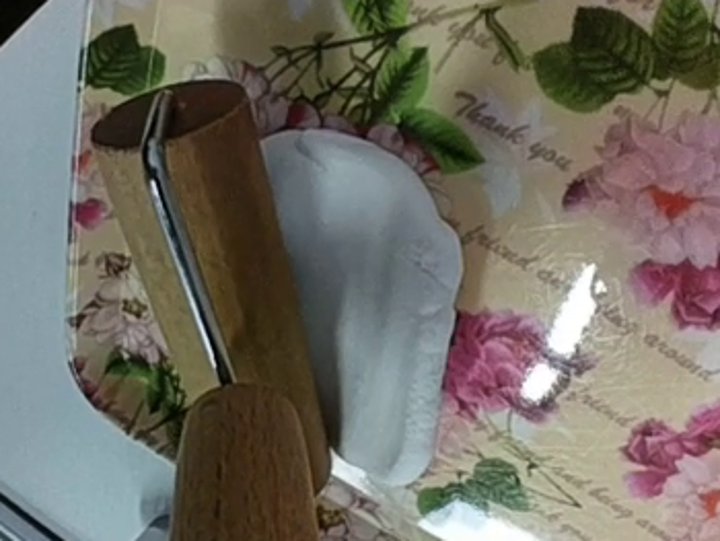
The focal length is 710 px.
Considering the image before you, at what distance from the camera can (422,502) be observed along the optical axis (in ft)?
0.633

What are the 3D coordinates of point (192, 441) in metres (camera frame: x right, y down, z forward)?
(-0.029, 0.030, 0.119)

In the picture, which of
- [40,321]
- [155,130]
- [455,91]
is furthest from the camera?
[40,321]

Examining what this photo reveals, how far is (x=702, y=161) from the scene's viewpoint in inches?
4.85

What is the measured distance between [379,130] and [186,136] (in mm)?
48

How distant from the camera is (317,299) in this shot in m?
0.157

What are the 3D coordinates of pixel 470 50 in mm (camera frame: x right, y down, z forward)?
(22, -43, 134)

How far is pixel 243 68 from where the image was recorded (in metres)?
0.156

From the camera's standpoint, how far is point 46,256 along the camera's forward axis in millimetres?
220

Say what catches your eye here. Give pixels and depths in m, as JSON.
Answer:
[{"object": "dough", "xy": [387, 305], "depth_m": 0.155}, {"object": "rolling pin", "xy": [229, 358], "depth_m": 0.132}]

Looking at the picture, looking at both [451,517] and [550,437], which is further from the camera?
[451,517]

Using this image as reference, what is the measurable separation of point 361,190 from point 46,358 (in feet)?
0.533

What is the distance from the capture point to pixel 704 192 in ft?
0.411

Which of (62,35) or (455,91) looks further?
(62,35)

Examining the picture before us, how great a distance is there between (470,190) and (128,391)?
0.438ft

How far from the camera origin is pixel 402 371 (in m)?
0.161

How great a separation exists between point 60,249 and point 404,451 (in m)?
0.128

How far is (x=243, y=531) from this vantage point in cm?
9.9
